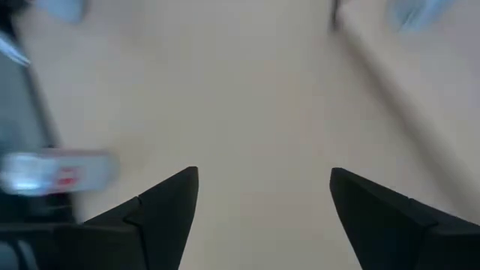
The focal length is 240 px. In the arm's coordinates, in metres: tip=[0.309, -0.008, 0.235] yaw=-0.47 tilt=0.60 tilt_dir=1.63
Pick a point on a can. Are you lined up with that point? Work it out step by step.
Can: pixel (50, 171)
Spot straight below the gripper: (307, 174)
Gap right in the picture ≈ -0.311 m
Gap up in the picture ≈ 0.001 m
Picture right, in the arm's axes = (cos(yaw), sin(yaw)) = (cos(-0.47), sin(-0.47)) = (0.892, -0.453)
Picture up, in the arm's axes = (-sin(yaw), cos(yaw)) = (0.453, 0.892)
Move = gap right × picture right + gap up × picture up = -0.311 × (0.892, -0.453) + 0.001 × (0.453, 0.892) = (-0.277, 0.142) m
Goal = tip + move = (0.309, -0.008) + (-0.277, 0.142) = (0.032, 0.134) m
Length of the move = √((-0.277)² + 0.142²) = 0.311 m
Lined up (within 0.02 m)? 0.311 ≥ 0.02, so no
